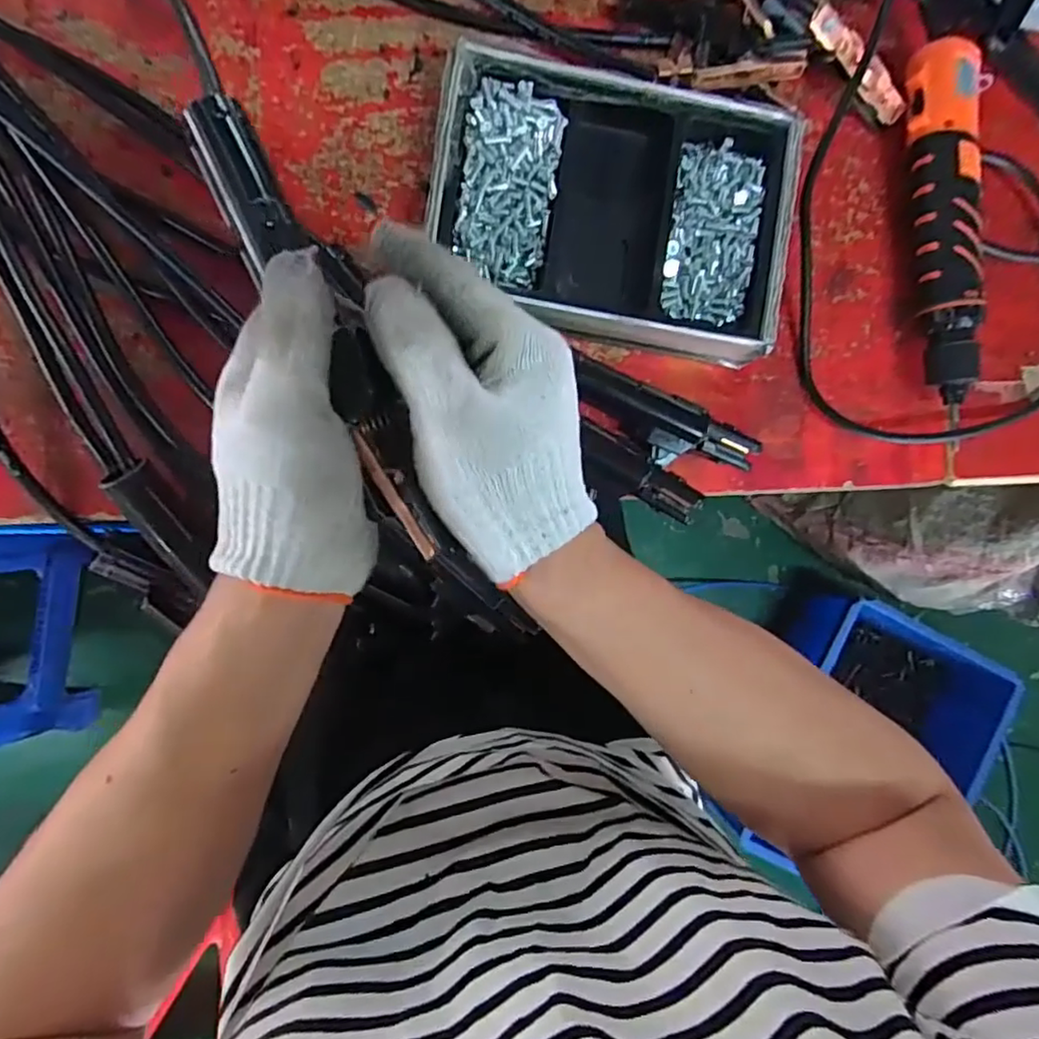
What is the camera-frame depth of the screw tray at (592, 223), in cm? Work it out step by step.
Opposite edges: (432, 161), (789, 242)
Physical span across the view: about 23.6 cm
Span in the image = sqrt((789 - 432)^2 + (242 - 161)^2) = 366 px
Focal length: about 630 px
Distance = focal length * physical span / span in the image = 630 * 23.6 / 366 = 40.6 cm
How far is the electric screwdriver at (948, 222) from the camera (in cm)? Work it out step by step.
Opposite edges: (943, 37), (945, 404)
Physical span across the view: about 25.1 cm
Span in the image = sqrt((945 - 943)^2 + (404 - 37)^2) = 367 px
Distance = focal length * physical span / span in the image = 630 * 25.1 / 367 = 43.1 cm
